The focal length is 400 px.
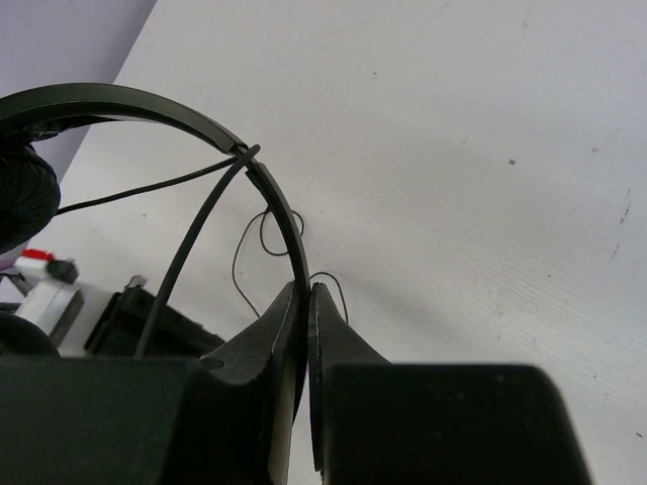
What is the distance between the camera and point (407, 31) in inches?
19.62

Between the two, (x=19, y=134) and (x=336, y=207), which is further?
(x=336, y=207)

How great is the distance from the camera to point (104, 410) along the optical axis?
3.2cm

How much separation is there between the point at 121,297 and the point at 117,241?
15.17 inches

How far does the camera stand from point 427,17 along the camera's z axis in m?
0.49

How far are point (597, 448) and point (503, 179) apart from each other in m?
0.26

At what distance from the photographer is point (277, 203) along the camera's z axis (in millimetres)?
126

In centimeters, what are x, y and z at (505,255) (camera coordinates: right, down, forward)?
(18.4, 0.7, 39.7)

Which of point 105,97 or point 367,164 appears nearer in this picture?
point 105,97

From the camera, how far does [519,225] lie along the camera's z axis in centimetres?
39.7

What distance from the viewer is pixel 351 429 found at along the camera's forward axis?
0.03 meters

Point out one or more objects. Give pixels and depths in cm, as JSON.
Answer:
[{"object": "headband", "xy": [152, 104], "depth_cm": 11.5}]

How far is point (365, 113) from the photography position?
1.638 feet

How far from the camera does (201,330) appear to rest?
0.33 m

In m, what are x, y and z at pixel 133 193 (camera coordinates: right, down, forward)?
(-0.314, -0.091, 0.652)

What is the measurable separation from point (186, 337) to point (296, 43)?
453mm

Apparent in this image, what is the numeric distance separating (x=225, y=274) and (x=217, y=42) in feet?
1.27

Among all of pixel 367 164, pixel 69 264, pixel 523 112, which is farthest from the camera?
pixel 367 164
